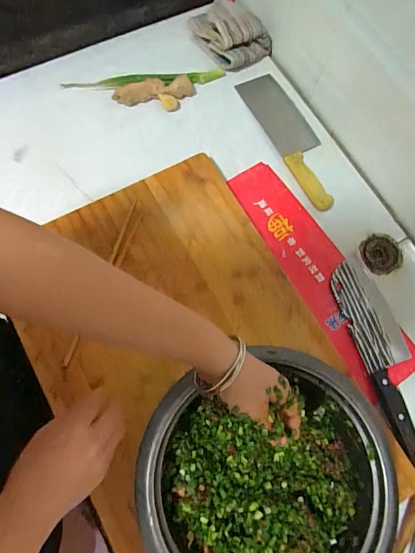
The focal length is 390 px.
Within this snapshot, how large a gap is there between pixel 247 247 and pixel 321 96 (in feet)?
1.10

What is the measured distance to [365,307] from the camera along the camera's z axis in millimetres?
586

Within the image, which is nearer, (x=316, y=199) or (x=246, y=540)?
(x=246, y=540)

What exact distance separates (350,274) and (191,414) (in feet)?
1.07

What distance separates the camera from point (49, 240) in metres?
0.29

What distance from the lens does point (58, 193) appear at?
0.66m

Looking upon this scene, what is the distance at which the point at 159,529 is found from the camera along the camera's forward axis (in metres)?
0.37

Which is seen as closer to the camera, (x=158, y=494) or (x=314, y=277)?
(x=158, y=494)

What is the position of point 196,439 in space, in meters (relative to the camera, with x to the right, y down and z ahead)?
(-0.013, 0.186, 0.440)

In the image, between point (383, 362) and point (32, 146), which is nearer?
point (383, 362)

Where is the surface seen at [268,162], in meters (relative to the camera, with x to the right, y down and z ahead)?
(0.105, -0.195, 0.661)

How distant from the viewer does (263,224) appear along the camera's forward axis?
62.6 cm

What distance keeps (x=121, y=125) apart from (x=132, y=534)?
62.0cm

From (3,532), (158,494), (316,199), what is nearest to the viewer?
(3,532)

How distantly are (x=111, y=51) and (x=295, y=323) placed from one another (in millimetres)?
599

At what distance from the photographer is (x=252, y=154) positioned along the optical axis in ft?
2.18

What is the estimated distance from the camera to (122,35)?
73.9 centimetres

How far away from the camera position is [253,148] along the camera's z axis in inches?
26.33

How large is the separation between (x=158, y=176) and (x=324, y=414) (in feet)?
1.36

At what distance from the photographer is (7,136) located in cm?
67.3

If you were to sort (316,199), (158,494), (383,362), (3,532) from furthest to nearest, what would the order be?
(316,199) → (383,362) → (158,494) → (3,532)

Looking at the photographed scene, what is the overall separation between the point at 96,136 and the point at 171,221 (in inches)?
9.23

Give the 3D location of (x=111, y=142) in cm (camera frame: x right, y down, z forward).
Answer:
(-16.8, -23.4, 67.5)
